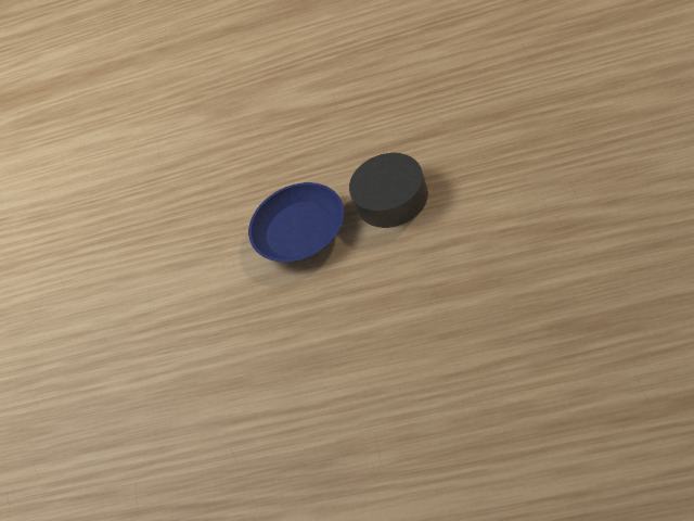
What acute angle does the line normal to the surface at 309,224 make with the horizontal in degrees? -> ~90°.
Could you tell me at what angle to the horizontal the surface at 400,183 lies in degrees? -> ~0°.
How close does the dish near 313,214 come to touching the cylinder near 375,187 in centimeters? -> ~0.8 cm.
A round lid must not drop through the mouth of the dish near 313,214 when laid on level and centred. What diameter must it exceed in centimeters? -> ~7.7 cm.
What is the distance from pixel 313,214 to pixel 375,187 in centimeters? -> ~6.1 cm.
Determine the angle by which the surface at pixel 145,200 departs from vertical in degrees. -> ~90°.
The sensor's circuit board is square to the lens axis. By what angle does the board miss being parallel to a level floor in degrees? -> ~40°.
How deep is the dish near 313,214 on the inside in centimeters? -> ~1.0 cm.
